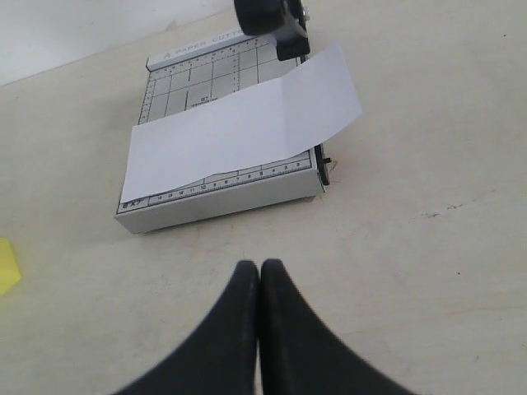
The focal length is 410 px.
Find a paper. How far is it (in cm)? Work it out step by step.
Location: (272, 121)
Opposite edges: (125, 178), (352, 84)
Size in pixels = sqrt((352 - 125)^2 + (178 - 84)^2) = 246 px
Physical size ≈ 21.4 cm
Depth = focal length * physical size / size in pixels = 410 * 21.4 / 246 = 35.7 cm
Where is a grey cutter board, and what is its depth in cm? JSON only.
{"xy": [187, 81], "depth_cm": 43.7}
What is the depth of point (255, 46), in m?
0.433
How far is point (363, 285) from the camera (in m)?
0.278
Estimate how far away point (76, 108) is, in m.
0.557
